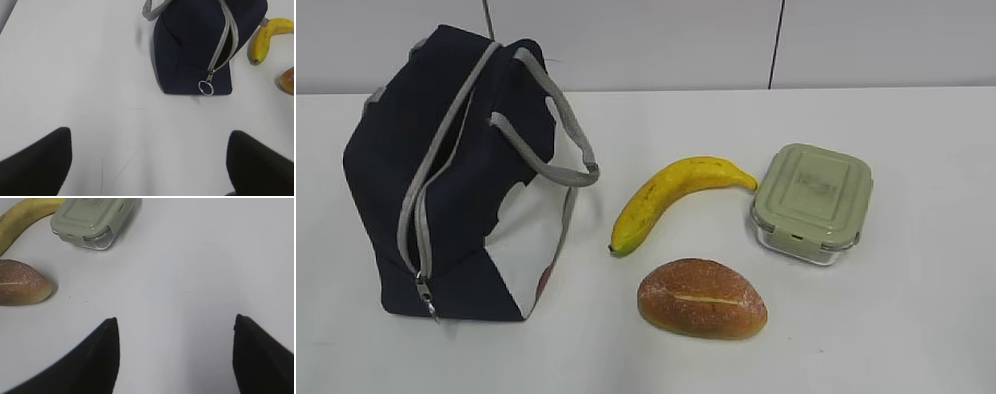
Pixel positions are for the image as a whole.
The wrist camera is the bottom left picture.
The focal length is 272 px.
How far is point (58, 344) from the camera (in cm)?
37.4
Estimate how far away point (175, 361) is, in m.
0.340
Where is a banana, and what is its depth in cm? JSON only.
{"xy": [24, 215], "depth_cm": 50.2}
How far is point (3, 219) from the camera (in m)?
0.483
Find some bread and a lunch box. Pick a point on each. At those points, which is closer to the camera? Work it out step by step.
Bread: at (20, 284), depth ≈ 38.0 cm
Lunch box: at (94, 209), depth ≈ 42.9 cm
Compare the depths: 38.0 < 42.9
Answer: bread
